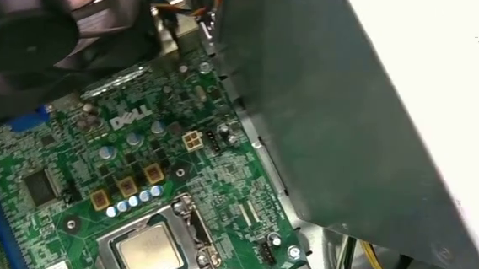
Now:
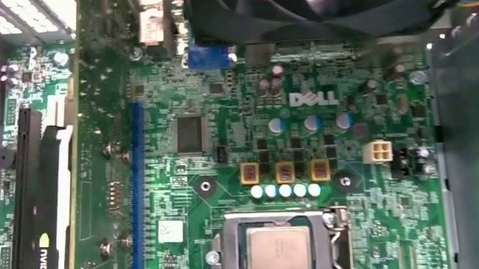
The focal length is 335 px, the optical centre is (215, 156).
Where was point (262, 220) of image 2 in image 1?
[127, 231]
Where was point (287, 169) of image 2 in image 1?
[128, 184]
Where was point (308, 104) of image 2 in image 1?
[128, 122]
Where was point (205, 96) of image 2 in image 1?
[41, 150]
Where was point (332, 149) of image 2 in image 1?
[161, 151]
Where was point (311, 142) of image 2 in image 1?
[142, 153]
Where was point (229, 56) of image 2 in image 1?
[47, 109]
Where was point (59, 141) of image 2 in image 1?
out of view
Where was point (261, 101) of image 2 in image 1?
[89, 136]
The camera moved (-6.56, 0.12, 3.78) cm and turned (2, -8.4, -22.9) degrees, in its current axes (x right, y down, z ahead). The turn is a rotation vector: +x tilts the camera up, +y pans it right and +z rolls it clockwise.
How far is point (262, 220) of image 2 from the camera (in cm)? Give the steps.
Same point in image 1: (127, 231)
Lens distortion: small
With the camera's turn undone = (127, 231) rotated by (-2, 8.4, 22.9) degrees = (153, 211)
Disparity in x = 153 - 262 = -109 px
Pixels from centre = 153 - 215 = -62 px
Depth = (focal length × move right - pixels from centre × move ahead) / disparity = (335 × (-6.56) - (-62) × 3.78) / (-109) = (-2197.6 - (-234.36)) / (-109) = -1963.24 / (-109) = 18.0 cm
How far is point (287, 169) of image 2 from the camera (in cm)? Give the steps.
Same point in image 1: (128, 184)
Lens distortion: small
With the camera's turn undone = (128, 184) rotated by (-2, 8.4, 22.9) degrees = (171, 169)
Disparity in x = 171 - 287 = -116 px
Pixels from centre = 171 - 215 = -44 px
Depth = (focal length × move right - pixels from centre × move ahead) / disparity = (335 × (-6.56) - (-44) × 3.78) / (-116) = (-2197.6 - (-166.32)) / (-116) = -2031.28 / (-116) = 17.5 cm
